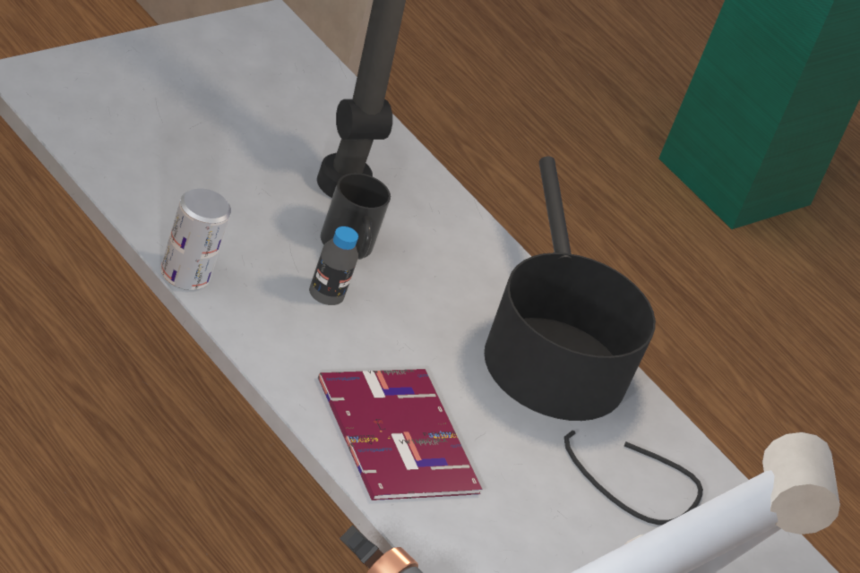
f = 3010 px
The book near (x=399, y=434) and point (x=407, y=480) are 0.08 meters apart.
The pot near (x=567, y=327) sits 4.00 meters from the camera.
Relative to the camera, the can near (x=195, y=239) sits at a depth of 3.79 meters.
From the viewpoint of this photo, the book near (x=399, y=434) is 3.74 meters away.
